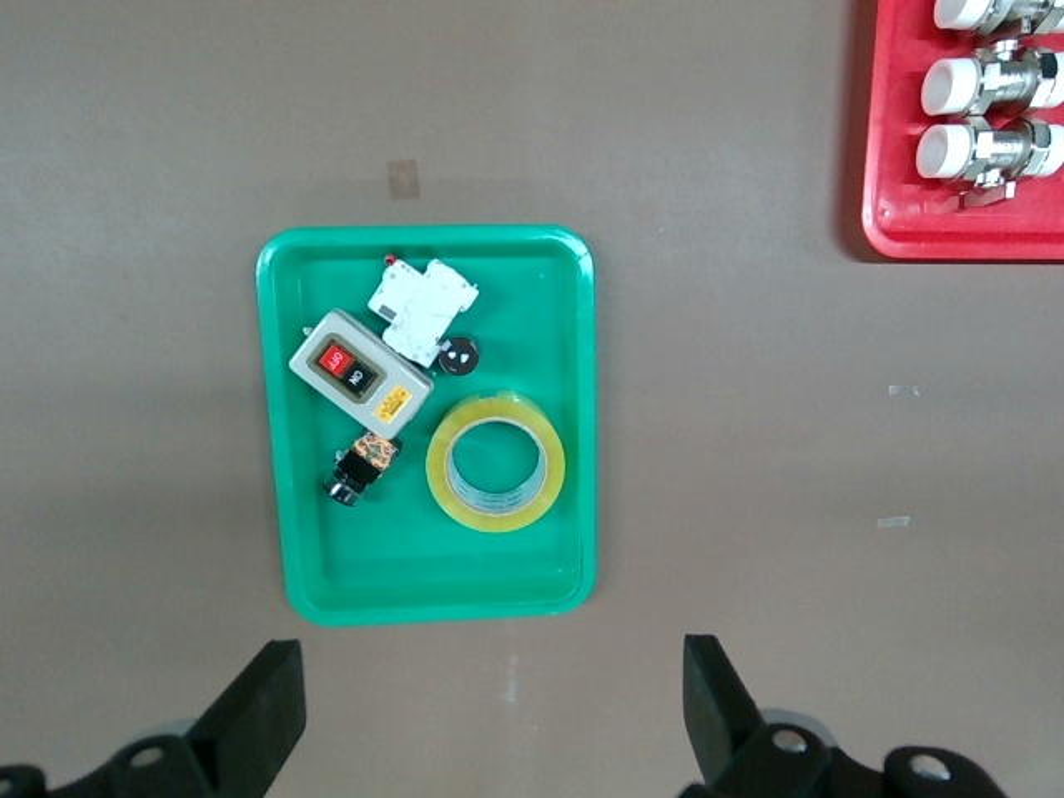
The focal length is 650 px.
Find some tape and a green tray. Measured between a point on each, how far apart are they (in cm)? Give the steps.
Tape: at (486, 511), depth ~ 52.3 cm
Green tray: at (383, 561), depth ~ 57.3 cm
Offset across the image ~ 10.9 cm
Depth offset = 57.3 - 52.3 = 5.0 cm
Distance = sqrt(offset across the image**2 + depth offset**2) = sqrt(10.9**2 + 5.0**2) = 12.0 cm
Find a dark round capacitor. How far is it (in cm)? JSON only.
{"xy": [459, 356], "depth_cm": 49.4}
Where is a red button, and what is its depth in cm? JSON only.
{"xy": [338, 358], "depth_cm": 48.4}
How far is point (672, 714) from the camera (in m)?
0.627
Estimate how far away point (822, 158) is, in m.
0.538
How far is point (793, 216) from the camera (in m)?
0.546
